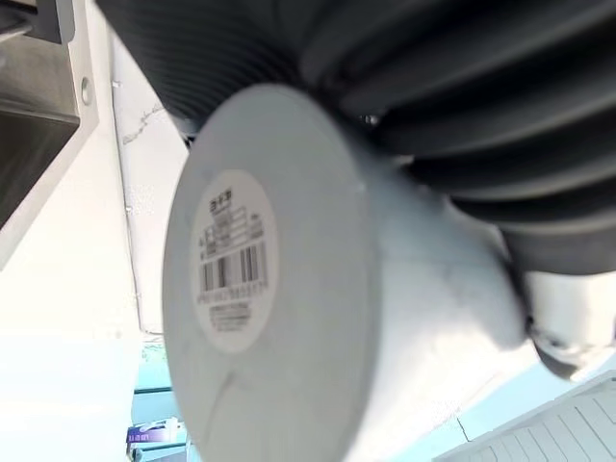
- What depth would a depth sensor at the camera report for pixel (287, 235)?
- 0.062 m
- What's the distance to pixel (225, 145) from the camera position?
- 0.075 m
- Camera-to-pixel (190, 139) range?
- 0.090 m
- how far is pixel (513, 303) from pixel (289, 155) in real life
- 0.062 m
